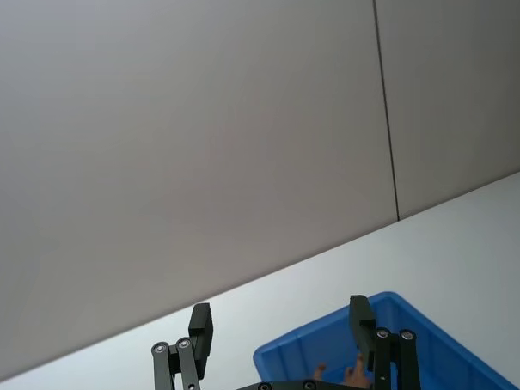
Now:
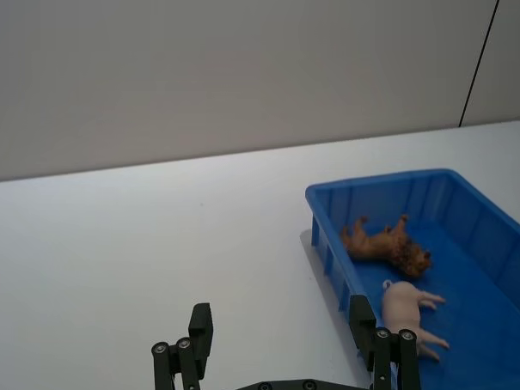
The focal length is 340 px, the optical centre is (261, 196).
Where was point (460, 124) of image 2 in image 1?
[398, 218]
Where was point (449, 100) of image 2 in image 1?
[381, 200]
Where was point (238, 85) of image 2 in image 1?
[179, 241]
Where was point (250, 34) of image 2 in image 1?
[180, 196]
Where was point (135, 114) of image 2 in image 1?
[81, 294]
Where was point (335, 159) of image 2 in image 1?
[290, 287]
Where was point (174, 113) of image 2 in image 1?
[121, 283]
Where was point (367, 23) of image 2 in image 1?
[284, 160]
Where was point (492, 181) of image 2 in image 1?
[441, 276]
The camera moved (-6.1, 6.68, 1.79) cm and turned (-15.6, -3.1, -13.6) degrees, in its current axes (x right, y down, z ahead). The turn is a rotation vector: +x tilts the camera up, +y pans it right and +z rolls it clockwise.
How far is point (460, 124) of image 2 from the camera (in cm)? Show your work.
Same point in image 1: (398, 218)
Lens distortion: small
Without the rotation = (398, 218) rotated by (15.6, 3.1, 13.6) degrees = (423, 160)
Parallax in x = 423 - 460 = -37 px
Pixels from centre = 423 - 261 = 162 px
Depth = (focal length · move right - pixels from centre · move ahead) / parallax = (340 · (-6.1) - 162 · 1.79) / (-37) = (-2074 - 289.98) / (-37) = -2363.98 / (-37) = 63.9 cm
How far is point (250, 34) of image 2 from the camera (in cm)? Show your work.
Same point in image 1: (180, 196)
Lens distortion: small
Without the rotation = (180, 196) rotated by (15.6, 3.1, 13.6) degrees = (210, 85)
Parallax in y = 85 - 34 = 51 px
Pixels from centre = 85 - 196 = -111 px
Depth = (focal length · move down - pixels from centre · move ahead) / parallax = (340 · 6.68 - (-111) · 1.79) / 51 = (2271.2 - (-198.69)) / 51 = 2469.89 / 51 = 48.4 cm
